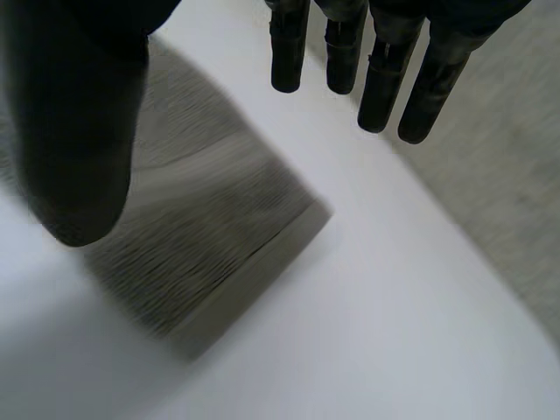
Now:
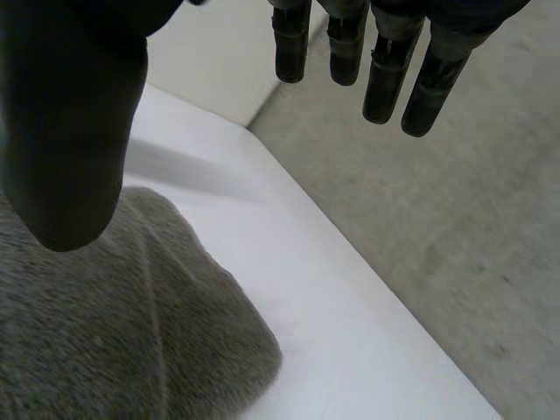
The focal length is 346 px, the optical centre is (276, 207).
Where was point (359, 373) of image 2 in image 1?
[260, 111]
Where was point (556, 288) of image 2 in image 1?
[486, 43]
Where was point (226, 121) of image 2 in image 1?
out of view
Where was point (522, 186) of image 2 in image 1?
out of view
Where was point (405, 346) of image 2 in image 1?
[327, 110]
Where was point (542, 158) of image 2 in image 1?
out of view
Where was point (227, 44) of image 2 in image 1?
out of view
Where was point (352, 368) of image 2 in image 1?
[252, 106]
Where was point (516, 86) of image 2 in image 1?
out of view
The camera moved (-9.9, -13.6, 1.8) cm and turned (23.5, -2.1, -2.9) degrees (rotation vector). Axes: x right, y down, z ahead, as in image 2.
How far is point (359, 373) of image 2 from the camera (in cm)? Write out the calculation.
Same point in image 1: (260, 111)
Lens distortion: small
Without the rotation = (260, 111) rotated by (-23.5, 2.1, 2.9) degrees = (274, 255)
Shift in y = 255 - 373 = -118 px
Pixels from centre = 255 - 207 = 48 px
Depth = (focal length × move down - pixels from centre × move ahead) / shift = (346 × (-13.6) - 48 × 1.8) / (-118) = (-4705.6 - 86.4) / (-118) = -4792 / (-118) = 40.6 cm
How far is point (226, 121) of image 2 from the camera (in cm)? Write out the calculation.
Same point in image 1: out of view, so can't triangulate
Depth by eye ≈ 91.1 cm
